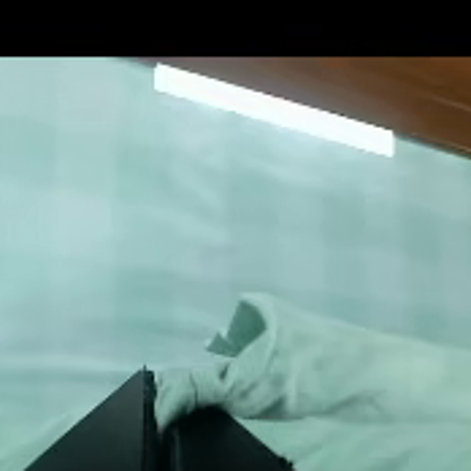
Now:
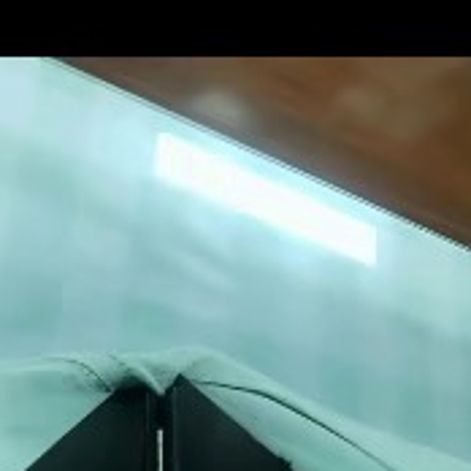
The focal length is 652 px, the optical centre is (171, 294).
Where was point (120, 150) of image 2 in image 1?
[114, 108]
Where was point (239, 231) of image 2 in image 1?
[251, 179]
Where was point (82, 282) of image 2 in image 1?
[89, 260]
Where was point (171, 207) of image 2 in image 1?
[176, 163]
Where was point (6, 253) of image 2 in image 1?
[6, 240]
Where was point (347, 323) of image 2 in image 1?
[373, 262]
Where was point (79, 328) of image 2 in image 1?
[91, 308]
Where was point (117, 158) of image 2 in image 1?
[112, 118]
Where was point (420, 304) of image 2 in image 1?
[452, 229]
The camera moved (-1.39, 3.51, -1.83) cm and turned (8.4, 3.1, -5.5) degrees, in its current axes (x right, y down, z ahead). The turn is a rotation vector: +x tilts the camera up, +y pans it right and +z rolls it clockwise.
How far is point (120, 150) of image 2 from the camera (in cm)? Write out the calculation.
Same point in image 1: (114, 108)
Lens distortion: small
Without the rotation = (114, 108) rotated by (-8.4, -3.1, 5.5) degrees = (94, 201)
Shift in y = 201 - 150 = 51 px
Pixels from centre = 201 - 294 = -93 px
Depth = (focal length × move down - pixels from centre × move ahead) / shift = (652 × 3.51 - (-93) × (-1.83)) / 51 = (2288.52 - 170.19) / 51 = 2118.33 / 51 = 41.5 cm
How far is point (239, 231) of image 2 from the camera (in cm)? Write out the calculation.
Same point in image 1: (251, 179)
Lens distortion: small
Without the rotation = (251, 179) rotated by (-8.4, -3.1, 5.5) degrees = (220, 282)
Shift in y = 282 - 231 = 51 px
Pixels from centre = 282 - 294 = -12 px
Depth = (focal length × move down - pixels from centre × move ahead) / shift = (652 × 3.51 - (-12) × (-1.83)) / 51 = (2288.52 - 21.96) / 51 = 2266.56 / 51 = 44.4 cm
